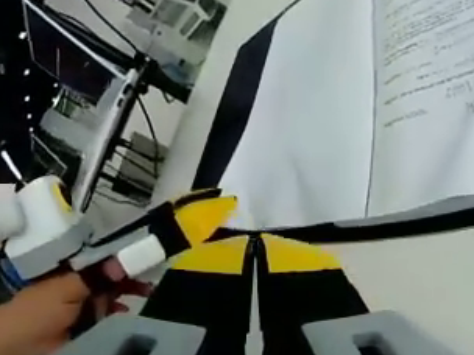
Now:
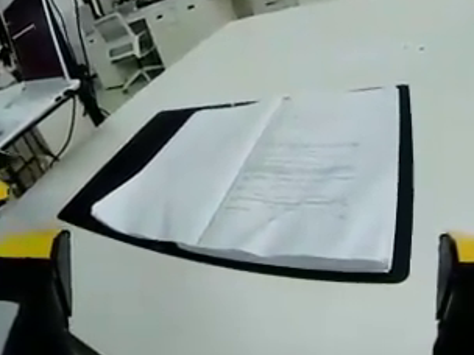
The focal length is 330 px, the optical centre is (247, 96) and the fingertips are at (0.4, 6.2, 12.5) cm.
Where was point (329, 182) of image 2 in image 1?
out of view
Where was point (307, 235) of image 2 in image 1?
out of view
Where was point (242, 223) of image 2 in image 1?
[426, 139]
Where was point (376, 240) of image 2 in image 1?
out of view
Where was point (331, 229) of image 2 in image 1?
out of view
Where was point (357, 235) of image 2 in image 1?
out of view
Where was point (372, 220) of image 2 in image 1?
out of view
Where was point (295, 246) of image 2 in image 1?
out of view
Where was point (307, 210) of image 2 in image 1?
out of view
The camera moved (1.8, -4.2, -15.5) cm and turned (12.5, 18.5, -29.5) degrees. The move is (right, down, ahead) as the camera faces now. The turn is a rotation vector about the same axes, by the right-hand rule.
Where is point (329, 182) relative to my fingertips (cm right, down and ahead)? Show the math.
Same point in image 1: out of view, so can't triangulate
Depth ≈ 32.3 cm
Right of the camera ≈ 8.4 cm
Down from the camera ≈ 8.9 cm
From the fingertips = (right, down, depth) - fingertips = (8.4, 8.9, 32.3) - (0.4, 6.2, 12.5) = (8.0, 2.7, 19.8) cm
Between the fingers? no
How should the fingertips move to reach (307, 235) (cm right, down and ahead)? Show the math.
Same point in image 1: out of view, so can't triangulate
Depth ≈ 26.8 cm
Right of the camera ≈ 5.3 cm
Down from the camera ≈ 12.2 cm
From the fingertips = (right, down, depth) - fingertips = (5.3, 12.2, 26.8) - (0.4, 6.2, 12.5) = (4.9, 6.0, 14.3) cm
Between the fingers? no
